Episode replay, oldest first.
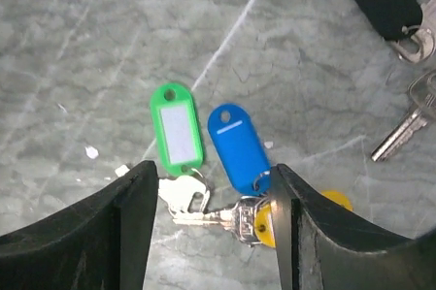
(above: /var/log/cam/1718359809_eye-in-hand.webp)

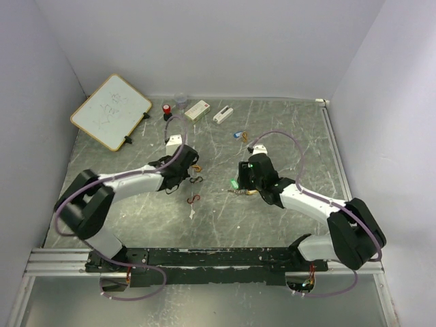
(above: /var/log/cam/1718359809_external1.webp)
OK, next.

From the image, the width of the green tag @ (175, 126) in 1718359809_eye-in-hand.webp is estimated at 2.3 centimetres.
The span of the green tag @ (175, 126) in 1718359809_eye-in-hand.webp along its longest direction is 4.7 centimetres.
